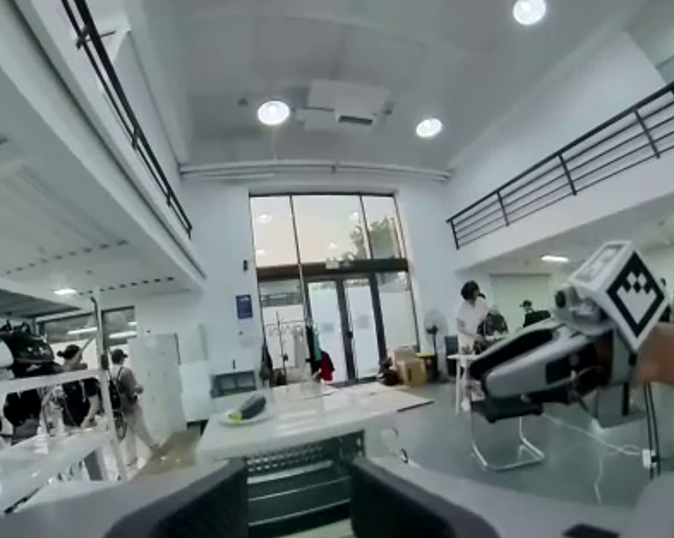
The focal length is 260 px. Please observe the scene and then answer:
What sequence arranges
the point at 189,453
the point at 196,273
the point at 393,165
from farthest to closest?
the point at 393,165, the point at 196,273, the point at 189,453

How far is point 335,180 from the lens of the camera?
594.9 cm

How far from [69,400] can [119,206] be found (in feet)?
6.39

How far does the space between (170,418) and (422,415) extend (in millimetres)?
3912

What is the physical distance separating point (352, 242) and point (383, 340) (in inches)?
90.21

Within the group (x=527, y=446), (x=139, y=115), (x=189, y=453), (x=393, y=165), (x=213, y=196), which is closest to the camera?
(x=527, y=446)

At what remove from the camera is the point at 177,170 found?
14.752 feet

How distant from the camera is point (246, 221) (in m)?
5.07

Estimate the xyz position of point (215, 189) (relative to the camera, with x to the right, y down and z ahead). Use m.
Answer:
(-2.432, -1.735, 5.038)

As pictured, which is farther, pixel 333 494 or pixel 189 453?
pixel 189 453

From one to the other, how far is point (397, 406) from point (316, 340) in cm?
187.4

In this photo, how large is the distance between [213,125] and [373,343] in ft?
18.36

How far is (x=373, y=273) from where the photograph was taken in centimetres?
592.7

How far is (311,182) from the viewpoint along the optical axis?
18.815ft

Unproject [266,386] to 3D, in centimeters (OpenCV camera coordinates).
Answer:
(-124.1, 207.2, 413.4)

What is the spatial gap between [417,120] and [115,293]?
7.07 m

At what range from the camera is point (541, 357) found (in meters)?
0.18

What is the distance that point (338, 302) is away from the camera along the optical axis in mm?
5476

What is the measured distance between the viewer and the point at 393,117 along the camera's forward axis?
17.814 ft

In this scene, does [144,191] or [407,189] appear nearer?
[144,191]

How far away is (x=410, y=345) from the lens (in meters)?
5.74

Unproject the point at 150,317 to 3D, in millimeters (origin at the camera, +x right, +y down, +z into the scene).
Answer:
(-3368, 743, 3896)
